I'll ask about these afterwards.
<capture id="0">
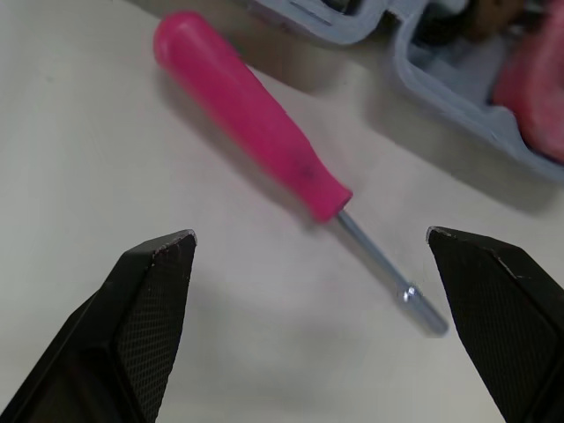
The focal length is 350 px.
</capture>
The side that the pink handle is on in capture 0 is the left.
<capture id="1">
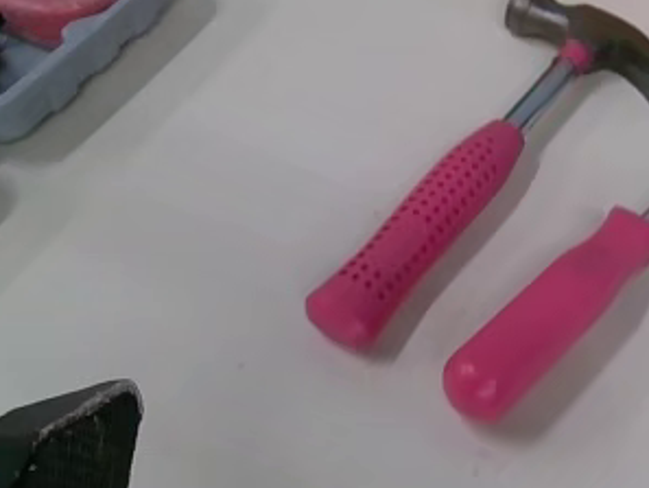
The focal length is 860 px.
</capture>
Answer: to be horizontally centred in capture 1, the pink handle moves left.
